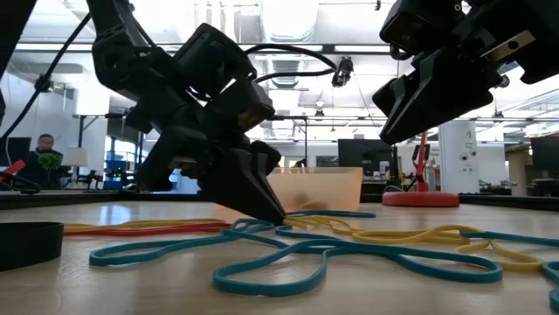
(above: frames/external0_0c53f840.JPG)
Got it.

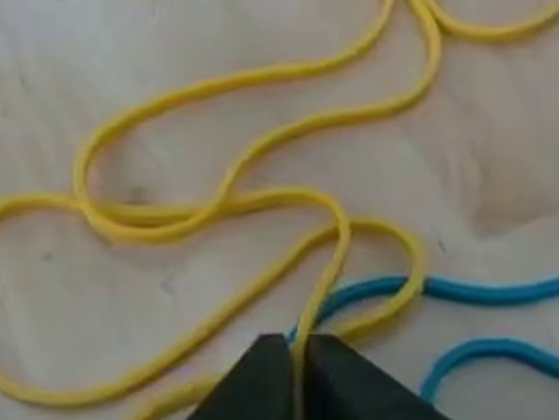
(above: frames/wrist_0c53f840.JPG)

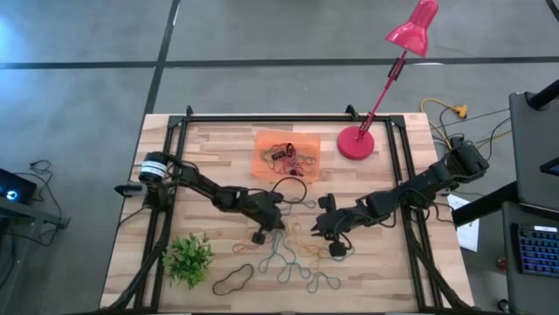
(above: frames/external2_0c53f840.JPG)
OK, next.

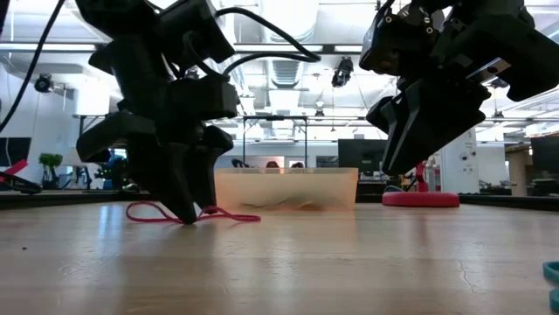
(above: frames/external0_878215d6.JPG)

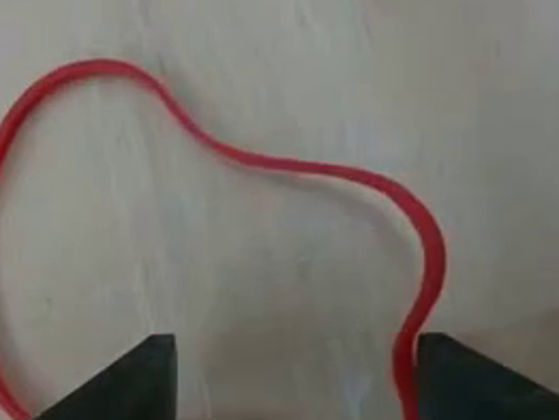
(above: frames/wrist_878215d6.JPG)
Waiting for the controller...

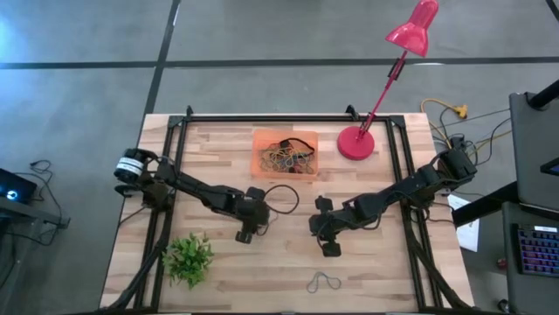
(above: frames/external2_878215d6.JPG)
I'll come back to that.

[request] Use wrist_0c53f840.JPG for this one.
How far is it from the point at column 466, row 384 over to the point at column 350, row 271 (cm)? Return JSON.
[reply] {"estimate_cm": 2.6}
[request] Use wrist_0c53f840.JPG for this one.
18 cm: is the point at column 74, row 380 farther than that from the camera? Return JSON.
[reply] {"estimate": false}
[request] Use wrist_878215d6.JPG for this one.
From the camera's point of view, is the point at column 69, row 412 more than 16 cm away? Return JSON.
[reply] {"estimate": false}
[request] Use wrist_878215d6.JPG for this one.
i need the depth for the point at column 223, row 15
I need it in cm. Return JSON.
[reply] {"estimate_cm": 12.4}
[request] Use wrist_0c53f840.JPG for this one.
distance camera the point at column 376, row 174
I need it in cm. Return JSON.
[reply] {"estimate_cm": 13.2}
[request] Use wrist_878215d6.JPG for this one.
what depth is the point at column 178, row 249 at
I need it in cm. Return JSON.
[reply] {"estimate_cm": 12.0}
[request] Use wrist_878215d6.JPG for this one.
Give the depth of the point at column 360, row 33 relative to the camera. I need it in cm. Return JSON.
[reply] {"estimate_cm": 12.2}
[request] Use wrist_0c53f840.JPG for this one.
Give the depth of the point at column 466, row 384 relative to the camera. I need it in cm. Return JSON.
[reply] {"estimate_cm": 11.0}
